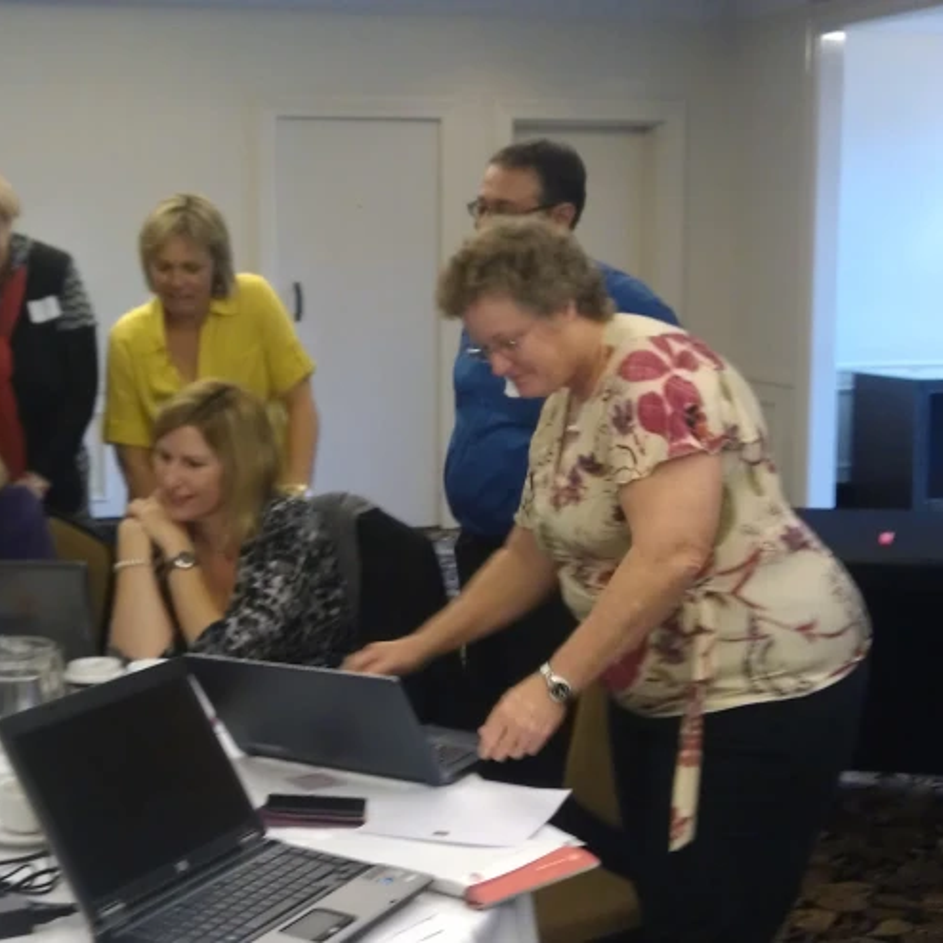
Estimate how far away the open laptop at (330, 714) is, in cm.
174.3
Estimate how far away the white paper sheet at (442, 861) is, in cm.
155.5
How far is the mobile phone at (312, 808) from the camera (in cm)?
167.6
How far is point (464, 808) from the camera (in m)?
1.667
